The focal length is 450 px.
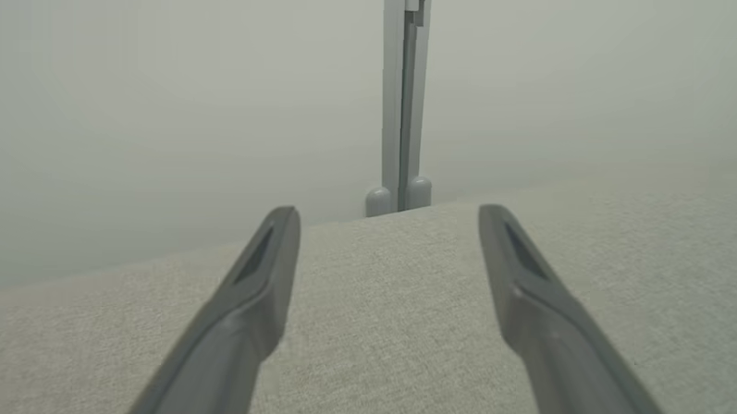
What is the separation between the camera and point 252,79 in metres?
0.559

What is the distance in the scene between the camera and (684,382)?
210mm

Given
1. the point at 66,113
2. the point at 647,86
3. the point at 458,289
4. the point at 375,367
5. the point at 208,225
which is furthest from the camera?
the point at 647,86

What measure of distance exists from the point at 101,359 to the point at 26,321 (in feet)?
0.247

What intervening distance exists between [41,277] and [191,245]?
182 millimetres

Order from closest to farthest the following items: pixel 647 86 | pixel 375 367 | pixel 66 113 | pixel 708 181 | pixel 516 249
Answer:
1. pixel 516 249
2. pixel 375 367
3. pixel 708 181
4. pixel 66 113
5. pixel 647 86

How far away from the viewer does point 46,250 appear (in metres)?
0.576

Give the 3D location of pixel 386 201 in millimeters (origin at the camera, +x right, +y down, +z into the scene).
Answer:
(30, -9, 701)

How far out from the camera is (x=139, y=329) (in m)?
0.264

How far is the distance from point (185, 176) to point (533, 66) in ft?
1.753

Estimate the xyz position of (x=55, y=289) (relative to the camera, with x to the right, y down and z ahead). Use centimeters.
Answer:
(-20.8, 5.5, 31.2)

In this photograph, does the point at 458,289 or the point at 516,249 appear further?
the point at 458,289

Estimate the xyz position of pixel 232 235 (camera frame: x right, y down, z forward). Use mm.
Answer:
(-186, 38, 644)

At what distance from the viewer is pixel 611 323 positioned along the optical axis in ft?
0.806

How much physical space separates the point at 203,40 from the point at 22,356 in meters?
0.386

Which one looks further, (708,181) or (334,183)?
(334,183)

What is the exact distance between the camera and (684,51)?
759 millimetres

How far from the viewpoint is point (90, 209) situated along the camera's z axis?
0.569 metres

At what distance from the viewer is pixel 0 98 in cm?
48.6

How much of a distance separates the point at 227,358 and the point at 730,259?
36.2cm

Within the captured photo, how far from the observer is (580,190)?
16.63 inches

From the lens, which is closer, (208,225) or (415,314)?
(415,314)

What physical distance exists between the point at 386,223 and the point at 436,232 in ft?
0.150
